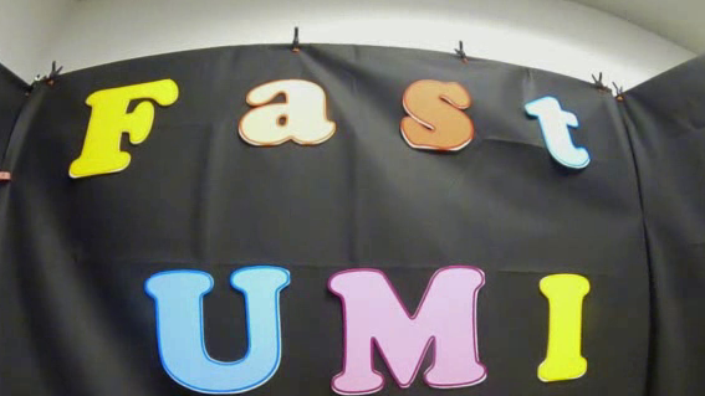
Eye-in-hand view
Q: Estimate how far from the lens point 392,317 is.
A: Approximately 796mm.
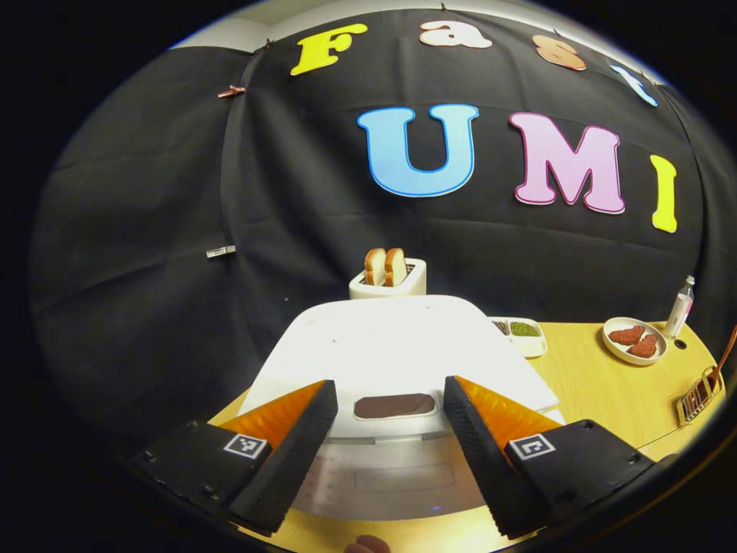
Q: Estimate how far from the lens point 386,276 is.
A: Approximately 474mm.
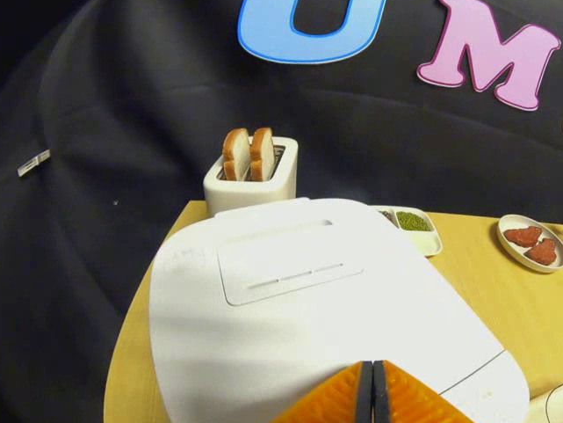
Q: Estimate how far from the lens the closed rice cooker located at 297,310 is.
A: Approximately 178mm.
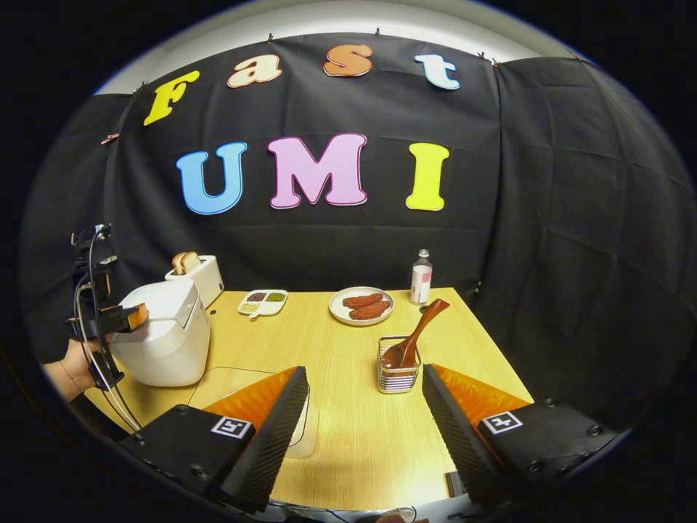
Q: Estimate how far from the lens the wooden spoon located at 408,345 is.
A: Approximately 383mm.
